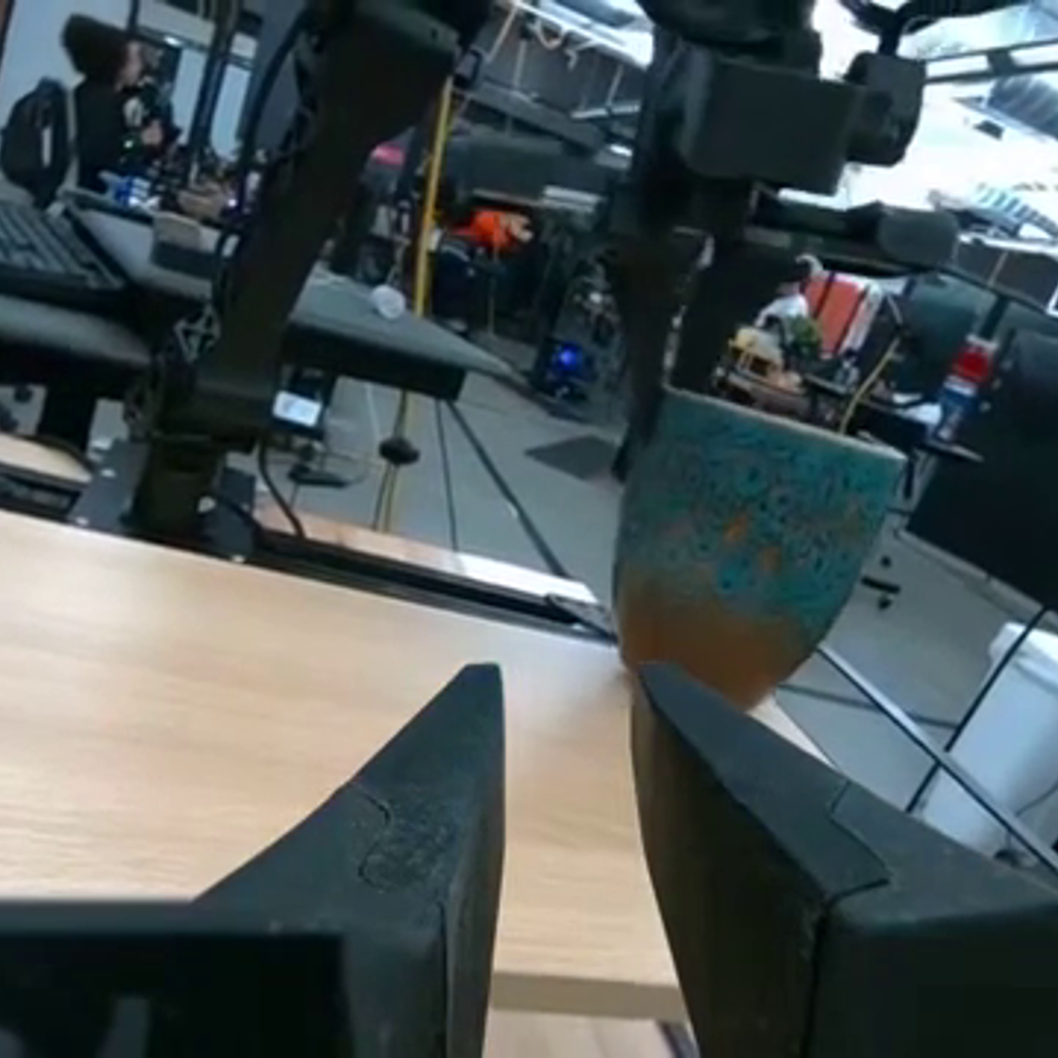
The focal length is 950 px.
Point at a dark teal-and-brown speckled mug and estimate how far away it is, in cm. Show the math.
Pixel: (747, 559)
Opposite edges: (620, 505), (852, 590)
Size in the image = sqrt((852 - 620)^2 + (590 - 505)^2) = 247 px
Actual size ≈ 9.3 cm
Distance = focal length * actual size / size in the image = 950 * 9.3 / 247 = 35.8 cm
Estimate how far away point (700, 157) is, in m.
0.311
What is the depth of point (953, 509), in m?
4.794
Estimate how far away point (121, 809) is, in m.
0.227
